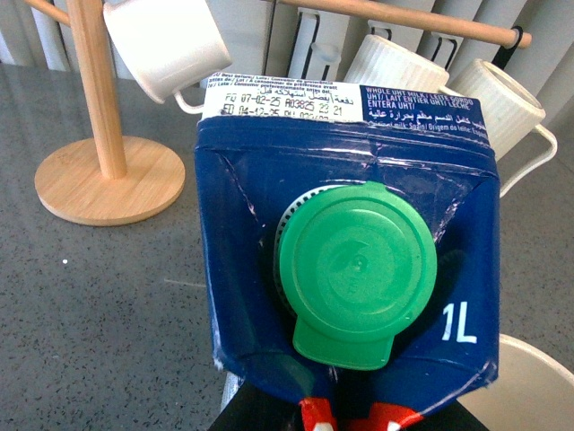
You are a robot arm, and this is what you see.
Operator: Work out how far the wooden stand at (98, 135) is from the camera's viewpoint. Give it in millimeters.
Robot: 295 millimeters.
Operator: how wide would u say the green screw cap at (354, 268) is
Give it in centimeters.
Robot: 2.9 centimeters.
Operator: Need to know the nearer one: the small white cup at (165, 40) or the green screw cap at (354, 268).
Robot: The green screw cap.
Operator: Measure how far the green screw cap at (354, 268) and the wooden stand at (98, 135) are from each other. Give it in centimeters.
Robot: 29.5 centimeters.
